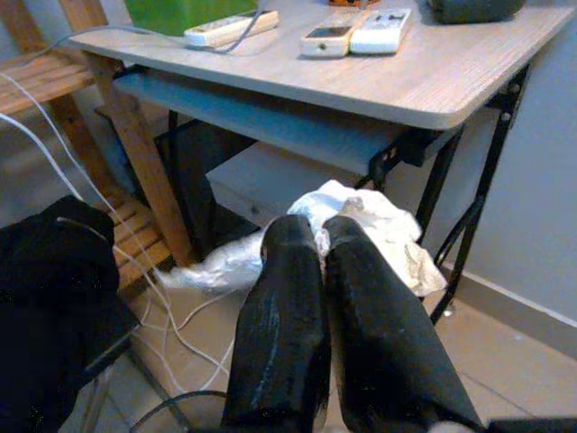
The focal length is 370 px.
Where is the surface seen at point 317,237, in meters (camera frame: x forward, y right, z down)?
(0.088, 0.007, 0.006)

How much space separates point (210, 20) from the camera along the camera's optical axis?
524 mm

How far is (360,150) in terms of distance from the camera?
343 mm

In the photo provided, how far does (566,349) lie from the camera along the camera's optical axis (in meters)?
0.786

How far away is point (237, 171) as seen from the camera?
830 mm

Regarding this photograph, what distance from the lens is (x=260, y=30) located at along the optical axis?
475 millimetres

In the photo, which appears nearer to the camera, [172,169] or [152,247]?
[172,169]

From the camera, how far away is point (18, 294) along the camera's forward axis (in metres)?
0.408

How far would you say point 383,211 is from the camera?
107 mm

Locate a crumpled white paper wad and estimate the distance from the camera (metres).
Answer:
(379, 231), 0.104 metres

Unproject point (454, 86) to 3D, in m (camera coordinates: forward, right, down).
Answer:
(0.286, 0.132, -0.101)

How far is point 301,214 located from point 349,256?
3.0 centimetres

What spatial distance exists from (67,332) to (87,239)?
0.120m

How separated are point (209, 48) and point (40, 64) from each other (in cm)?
56.6

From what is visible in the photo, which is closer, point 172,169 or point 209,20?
point 209,20

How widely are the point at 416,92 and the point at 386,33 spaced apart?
0.101 meters

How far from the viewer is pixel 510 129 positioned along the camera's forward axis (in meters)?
0.615

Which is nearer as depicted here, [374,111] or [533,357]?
[374,111]
